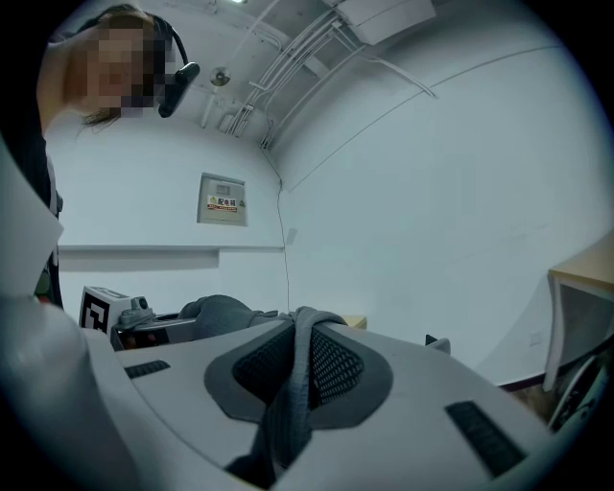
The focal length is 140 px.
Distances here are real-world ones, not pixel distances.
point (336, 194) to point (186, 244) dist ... 1.3 m.
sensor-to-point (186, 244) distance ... 0.9 m.
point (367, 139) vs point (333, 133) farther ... Point (333, 133).
